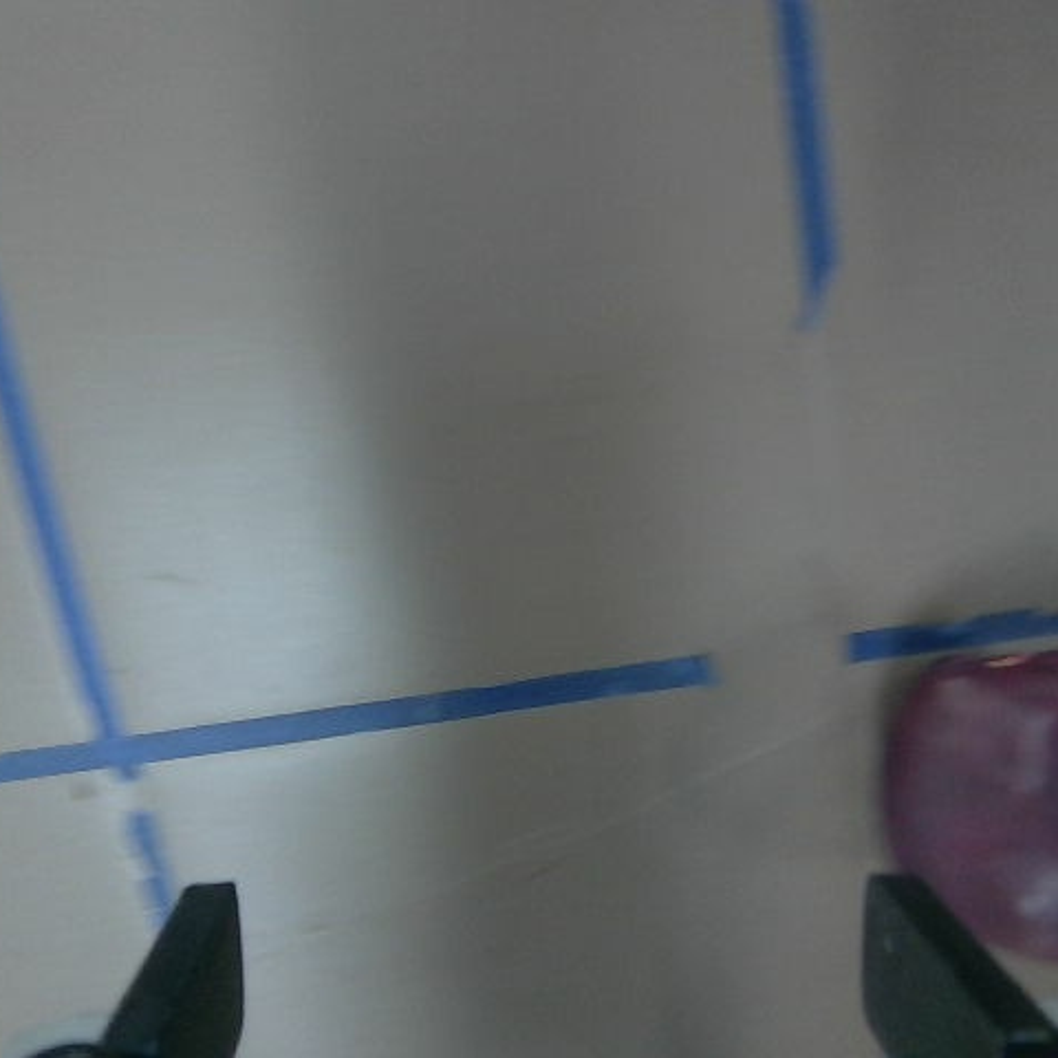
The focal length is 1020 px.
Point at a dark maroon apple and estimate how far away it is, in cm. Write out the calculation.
Location: (1021, 781)
Opposite edges: (1024, 655), (1024, 953)
Span in the image = 953 - 655 = 298 px
Actual span ~ 9.2 cm
Depth = focal length * actual span / span in the image = 1020 * 9.2 / 298 = 31.5 cm
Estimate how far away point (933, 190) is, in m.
0.288
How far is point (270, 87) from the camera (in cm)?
28.8
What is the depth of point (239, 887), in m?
0.349
